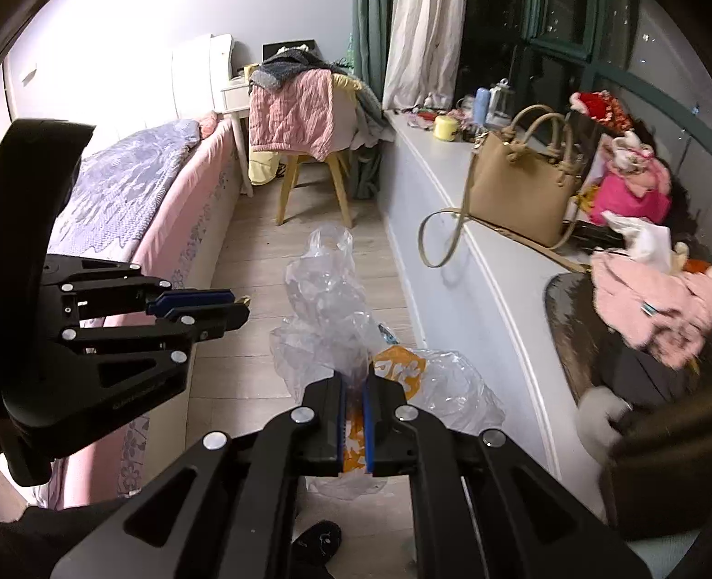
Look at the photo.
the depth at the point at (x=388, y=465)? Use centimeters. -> 6.6
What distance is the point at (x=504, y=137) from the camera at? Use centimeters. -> 44.7
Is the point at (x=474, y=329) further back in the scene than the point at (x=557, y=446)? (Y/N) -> Y
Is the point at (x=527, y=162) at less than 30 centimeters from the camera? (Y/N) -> N
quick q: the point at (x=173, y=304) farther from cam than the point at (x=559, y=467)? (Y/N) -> N
